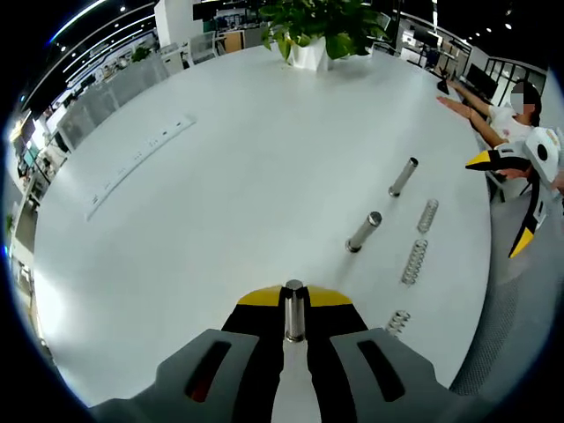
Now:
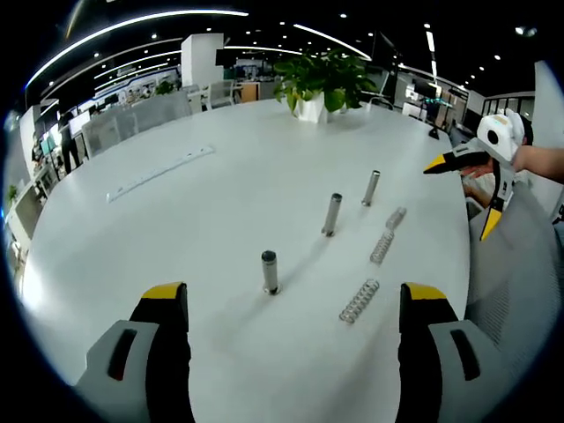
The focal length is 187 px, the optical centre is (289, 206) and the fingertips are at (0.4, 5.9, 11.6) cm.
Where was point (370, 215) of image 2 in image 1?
[399, 208]
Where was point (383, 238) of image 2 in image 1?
[417, 247]
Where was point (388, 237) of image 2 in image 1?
[422, 245]
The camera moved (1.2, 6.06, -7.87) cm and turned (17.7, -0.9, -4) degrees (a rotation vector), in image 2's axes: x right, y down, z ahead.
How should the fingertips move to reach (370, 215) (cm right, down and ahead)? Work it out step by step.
Match in image 1: (399, 208)
Lens distortion: large, but it has little effect on this depth
Without the rotation = (399, 208) rotated by (-17.7, 0.9, 4) degrees = (407, 277)
Disparity in y = 277 - 215 = 62 px
Pixels from centre = 277 - 206 = 71 px
Depth = (focal length * move down - pixels from centre * move ahead) / disparity = (187 * 6.06 - 71 * (-7.87)) / 62 = (1133.22 - (-558.77)) / 62 = 1691.99 / 62 = 27.3 cm
Right of the camera ~ 12.7 cm
Down from the camera ~ 1.4 cm
Offset = (right, down, depth) - fingertips = (12.7, 1.4, 27.3) - (0.4, 5.9, 11.6) = (12.3, -4.5, 15.7) cm
Would the fingertips close on that exact spot? no
